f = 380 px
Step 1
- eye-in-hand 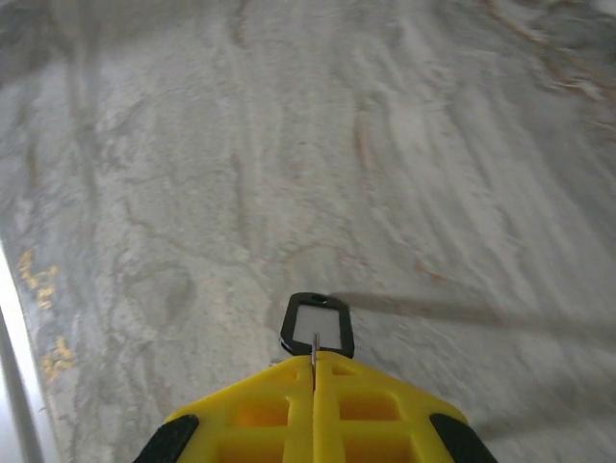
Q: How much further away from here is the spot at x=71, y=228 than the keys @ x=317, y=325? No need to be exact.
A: 0.07 m
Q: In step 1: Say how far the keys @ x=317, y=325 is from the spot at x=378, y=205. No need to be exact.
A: 0.05 m
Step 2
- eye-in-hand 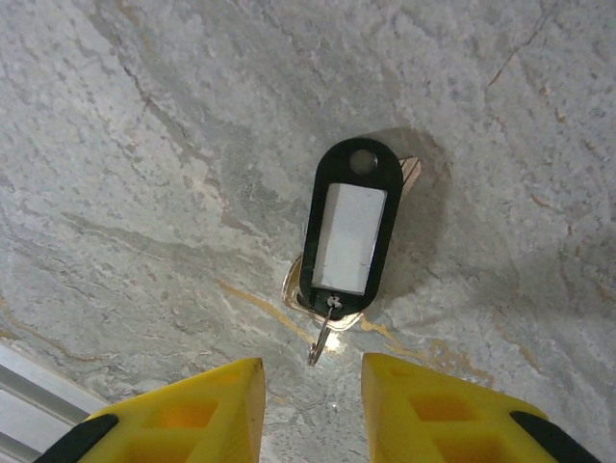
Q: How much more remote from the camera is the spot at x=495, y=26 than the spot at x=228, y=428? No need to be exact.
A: 0.02 m
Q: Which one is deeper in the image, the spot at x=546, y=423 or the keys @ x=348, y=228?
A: the keys @ x=348, y=228
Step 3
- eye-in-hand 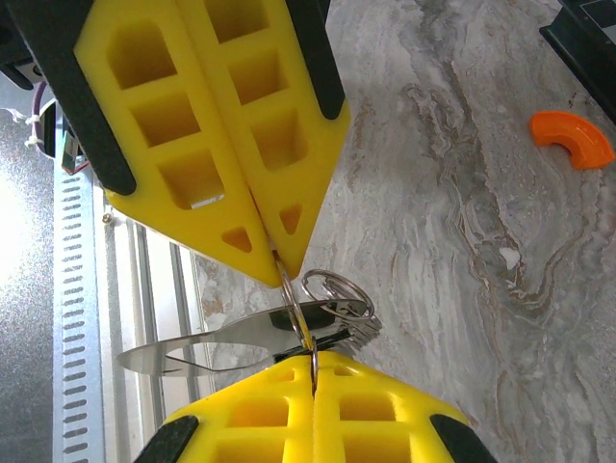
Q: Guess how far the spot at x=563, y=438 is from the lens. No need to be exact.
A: 0.30 m
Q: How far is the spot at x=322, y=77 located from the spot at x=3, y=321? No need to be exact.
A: 0.39 m
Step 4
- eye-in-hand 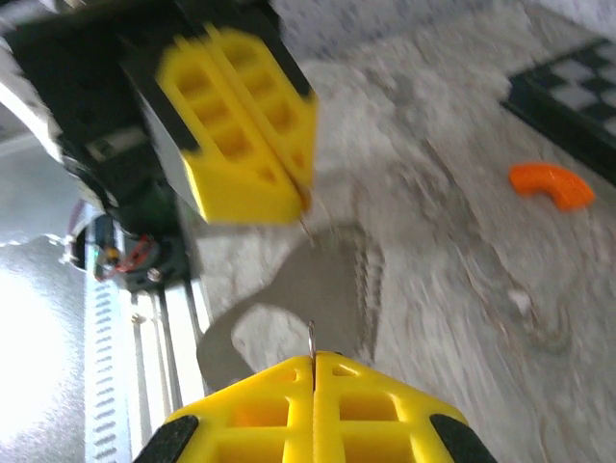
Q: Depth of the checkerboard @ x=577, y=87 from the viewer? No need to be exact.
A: 0.48 m
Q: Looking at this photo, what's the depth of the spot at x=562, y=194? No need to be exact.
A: 0.42 m
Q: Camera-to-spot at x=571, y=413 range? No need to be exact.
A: 0.30 m
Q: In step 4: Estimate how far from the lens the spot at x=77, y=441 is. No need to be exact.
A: 0.33 m
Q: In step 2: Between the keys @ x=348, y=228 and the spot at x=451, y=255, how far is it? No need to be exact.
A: 0.03 m
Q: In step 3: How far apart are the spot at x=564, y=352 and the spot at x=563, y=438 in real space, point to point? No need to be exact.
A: 0.07 m
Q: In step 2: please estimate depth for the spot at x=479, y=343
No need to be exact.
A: 0.11 m
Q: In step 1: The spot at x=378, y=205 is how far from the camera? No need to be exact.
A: 0.15 m
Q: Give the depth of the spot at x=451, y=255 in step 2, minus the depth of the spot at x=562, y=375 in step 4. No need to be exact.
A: -0.22 m
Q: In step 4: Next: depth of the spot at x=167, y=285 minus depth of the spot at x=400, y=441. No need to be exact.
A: 0.36 m
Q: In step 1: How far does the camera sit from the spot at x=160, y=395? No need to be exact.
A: 0.15 m
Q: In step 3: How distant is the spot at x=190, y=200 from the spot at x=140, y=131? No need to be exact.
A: 0.02 m
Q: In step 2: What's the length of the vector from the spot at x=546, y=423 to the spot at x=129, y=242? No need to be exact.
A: 0.10 m
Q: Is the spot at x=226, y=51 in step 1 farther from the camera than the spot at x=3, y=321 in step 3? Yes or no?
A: no
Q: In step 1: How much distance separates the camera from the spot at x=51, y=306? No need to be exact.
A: 0.18 m
